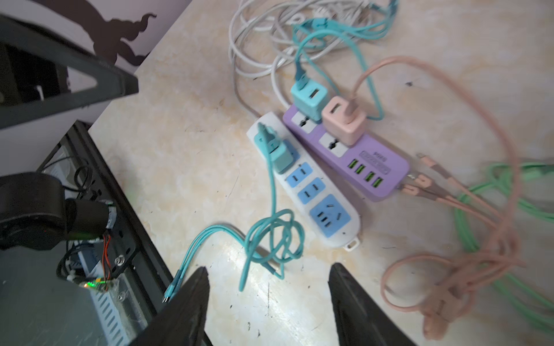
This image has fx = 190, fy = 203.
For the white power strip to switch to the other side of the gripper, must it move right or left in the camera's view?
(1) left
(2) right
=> (1) left
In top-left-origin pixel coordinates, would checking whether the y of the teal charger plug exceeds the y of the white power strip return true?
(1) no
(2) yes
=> (1) no
